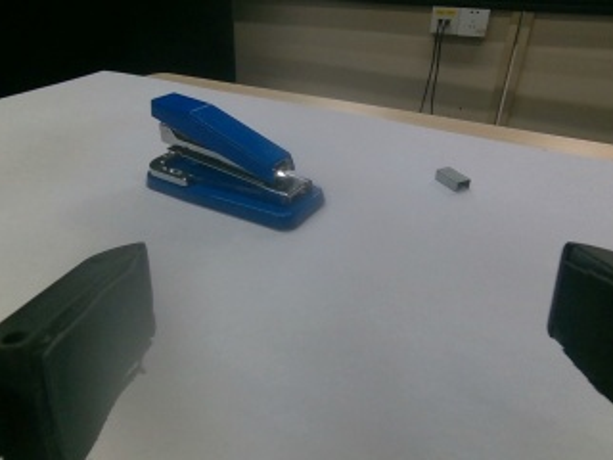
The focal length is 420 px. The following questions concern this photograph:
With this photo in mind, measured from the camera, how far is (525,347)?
18.3 cm

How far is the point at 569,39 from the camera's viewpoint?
1188 mm

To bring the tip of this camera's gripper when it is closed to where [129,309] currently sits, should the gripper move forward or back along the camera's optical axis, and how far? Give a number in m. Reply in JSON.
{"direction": "back", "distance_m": 0.033}

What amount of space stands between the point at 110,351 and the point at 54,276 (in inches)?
7.46

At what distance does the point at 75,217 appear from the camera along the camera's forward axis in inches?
11.05

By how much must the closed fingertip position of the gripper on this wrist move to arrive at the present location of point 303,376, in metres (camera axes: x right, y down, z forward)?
(-0.011, 0.055, 0.062)

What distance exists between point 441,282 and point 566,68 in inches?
52.43

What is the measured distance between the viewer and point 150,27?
1039mm

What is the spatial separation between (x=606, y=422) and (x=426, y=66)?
4.548 feet

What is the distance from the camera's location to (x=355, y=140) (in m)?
0.380

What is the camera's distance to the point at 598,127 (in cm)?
126.0

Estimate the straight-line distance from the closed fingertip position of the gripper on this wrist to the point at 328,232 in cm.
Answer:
14.7

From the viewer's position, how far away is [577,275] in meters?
0.081

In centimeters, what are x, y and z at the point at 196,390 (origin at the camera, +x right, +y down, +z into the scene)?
(-4.5, 6.5, 17.0)

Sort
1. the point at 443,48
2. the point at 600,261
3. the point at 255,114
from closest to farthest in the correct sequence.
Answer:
1. the point at 600,261
2. the point at 255,114
3. the point at 443,48

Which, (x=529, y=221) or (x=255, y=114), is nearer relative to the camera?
(x=529, y=221)

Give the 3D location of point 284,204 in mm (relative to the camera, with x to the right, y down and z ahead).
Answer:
(-14, -16, 264)

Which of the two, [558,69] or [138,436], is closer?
[138,436]

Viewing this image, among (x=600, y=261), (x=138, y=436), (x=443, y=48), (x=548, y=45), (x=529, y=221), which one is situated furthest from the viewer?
(x=443, y=48)

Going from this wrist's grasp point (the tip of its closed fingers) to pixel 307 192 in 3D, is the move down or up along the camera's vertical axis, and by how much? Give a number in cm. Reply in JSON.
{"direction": "up", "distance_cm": 3.1}

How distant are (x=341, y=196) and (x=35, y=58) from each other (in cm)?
83.1

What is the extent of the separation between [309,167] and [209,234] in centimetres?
11.2

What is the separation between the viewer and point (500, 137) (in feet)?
1.440

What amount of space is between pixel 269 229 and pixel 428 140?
0.193 meters

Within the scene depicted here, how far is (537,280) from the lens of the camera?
0.219 metres

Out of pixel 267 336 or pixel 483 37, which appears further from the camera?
pixel 483 37

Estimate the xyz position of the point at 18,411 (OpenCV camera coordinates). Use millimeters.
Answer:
(-39, 25, 57)
